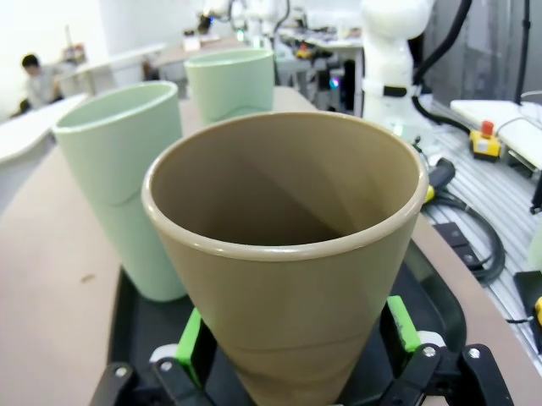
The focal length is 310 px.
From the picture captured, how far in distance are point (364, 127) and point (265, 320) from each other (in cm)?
7.9

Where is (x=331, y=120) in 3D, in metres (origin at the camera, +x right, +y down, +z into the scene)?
(0.025, -0.035, 0.120)

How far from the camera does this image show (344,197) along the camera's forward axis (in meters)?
0.13

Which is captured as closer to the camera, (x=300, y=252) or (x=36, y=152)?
(x=300, y=252)

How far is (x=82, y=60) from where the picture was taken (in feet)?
10.03

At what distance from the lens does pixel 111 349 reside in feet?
0.62

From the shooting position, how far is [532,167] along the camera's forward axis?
0.63 metres

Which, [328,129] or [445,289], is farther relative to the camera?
[445,289]

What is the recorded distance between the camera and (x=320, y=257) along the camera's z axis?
0.200ft

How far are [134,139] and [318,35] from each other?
2.40 metres

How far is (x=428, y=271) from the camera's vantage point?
0.23 meters

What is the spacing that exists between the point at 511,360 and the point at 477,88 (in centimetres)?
342.8

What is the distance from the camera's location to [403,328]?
0.11 meters

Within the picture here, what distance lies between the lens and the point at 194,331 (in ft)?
0.37

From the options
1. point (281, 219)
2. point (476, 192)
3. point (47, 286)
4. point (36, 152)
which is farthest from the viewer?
point (36, 152)

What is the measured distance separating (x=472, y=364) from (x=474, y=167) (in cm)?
75.6

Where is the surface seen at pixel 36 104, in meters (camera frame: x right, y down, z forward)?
(-2.450, -1.091, 2.448)

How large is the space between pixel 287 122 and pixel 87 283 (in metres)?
0.26

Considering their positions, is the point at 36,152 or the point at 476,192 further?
the point at 36,152

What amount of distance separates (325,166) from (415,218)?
6.1cm

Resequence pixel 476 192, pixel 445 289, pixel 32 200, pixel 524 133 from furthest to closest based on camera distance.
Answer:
pixel 524 133 > pixel 476 192 > pixel 32 200 > pixel 445 289

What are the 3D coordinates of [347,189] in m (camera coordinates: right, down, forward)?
(0.033, -0.008, 0.130)

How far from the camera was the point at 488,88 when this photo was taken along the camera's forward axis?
2408mm
